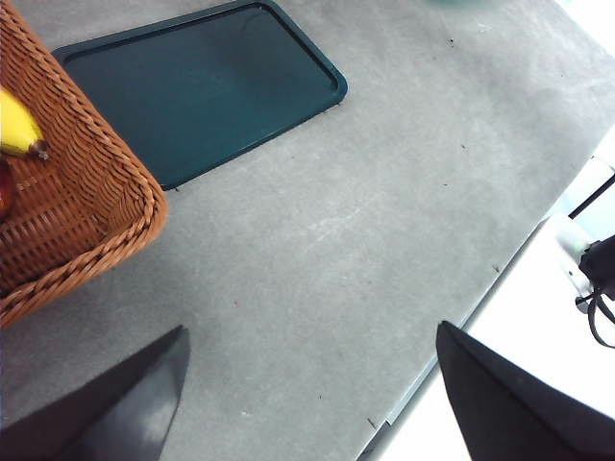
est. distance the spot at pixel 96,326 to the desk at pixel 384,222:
269 millimeters
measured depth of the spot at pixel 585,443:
68 millimeters
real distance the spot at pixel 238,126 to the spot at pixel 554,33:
659 millimeters
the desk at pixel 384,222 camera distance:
437 millimeters
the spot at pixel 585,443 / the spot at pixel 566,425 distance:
5 millimeters
